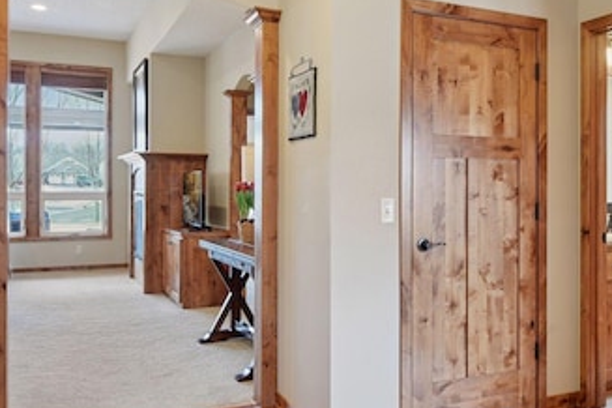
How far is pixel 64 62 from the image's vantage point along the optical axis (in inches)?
368

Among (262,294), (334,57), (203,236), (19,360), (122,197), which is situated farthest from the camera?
(122,197)

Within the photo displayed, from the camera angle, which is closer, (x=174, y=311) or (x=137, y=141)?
(x=174, y=311)

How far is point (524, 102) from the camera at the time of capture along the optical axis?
339 cm

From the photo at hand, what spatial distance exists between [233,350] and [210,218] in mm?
3275

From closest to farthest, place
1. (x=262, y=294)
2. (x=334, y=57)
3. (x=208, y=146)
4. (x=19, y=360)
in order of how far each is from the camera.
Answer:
(x=334, y=57), (x=262, y=294), (x=19, y=360), (x=208, y=146)

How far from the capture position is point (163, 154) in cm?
786

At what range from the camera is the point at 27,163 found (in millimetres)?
9376

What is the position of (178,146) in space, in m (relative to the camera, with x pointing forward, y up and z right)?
(8.23, 0.70, -1.51)

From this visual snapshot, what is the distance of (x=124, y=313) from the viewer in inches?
257

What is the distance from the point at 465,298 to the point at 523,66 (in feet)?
4.23

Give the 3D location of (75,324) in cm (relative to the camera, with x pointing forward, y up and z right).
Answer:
(602, -104, -196)

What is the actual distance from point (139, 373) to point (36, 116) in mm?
5944

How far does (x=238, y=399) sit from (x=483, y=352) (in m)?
1.46

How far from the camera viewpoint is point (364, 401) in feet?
10.1

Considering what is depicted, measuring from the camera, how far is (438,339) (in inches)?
127

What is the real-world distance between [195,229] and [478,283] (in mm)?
4667

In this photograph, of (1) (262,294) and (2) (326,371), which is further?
(1) (262,294)

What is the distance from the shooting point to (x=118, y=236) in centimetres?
975

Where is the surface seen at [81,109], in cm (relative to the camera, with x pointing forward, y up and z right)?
(965, 133, -309)

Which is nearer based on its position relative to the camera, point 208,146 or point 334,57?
point 334,57

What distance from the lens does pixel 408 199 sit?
10.3ft

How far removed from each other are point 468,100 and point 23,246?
7.58 metres
